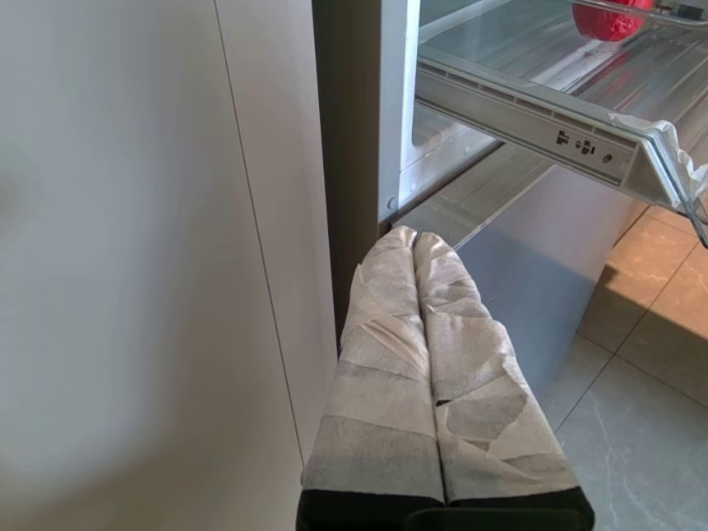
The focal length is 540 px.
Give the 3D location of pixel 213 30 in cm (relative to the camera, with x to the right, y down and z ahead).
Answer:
(-6.6, -11.0, 25.4)

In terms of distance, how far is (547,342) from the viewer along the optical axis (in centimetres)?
92.4

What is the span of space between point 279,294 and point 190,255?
0.100 meters

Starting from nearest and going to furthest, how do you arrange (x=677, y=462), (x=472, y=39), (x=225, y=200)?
(x=225, y=200) → (x=472, y=39) → (x=677, y=462)

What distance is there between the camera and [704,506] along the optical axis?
0.991 meters

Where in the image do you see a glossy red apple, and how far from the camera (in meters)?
[612, 5], 0.500 meters

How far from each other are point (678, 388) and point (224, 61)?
126.5 cm

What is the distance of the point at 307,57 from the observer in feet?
0.982

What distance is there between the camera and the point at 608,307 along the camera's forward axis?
4.411ft

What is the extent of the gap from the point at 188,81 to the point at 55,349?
15.0 cm

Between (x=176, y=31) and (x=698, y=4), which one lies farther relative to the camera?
(x=698, y=4)

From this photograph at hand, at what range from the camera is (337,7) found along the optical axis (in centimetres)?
31.6

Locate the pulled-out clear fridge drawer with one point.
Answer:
(661, 141)

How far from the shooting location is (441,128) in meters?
0.422

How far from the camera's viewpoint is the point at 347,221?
16.98 inches

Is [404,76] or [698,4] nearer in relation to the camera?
[404,76]

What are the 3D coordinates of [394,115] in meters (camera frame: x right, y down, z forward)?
(0.027, -0.101, 0.360)

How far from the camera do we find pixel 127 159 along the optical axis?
0.251 meters

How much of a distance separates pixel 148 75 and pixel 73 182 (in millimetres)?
58
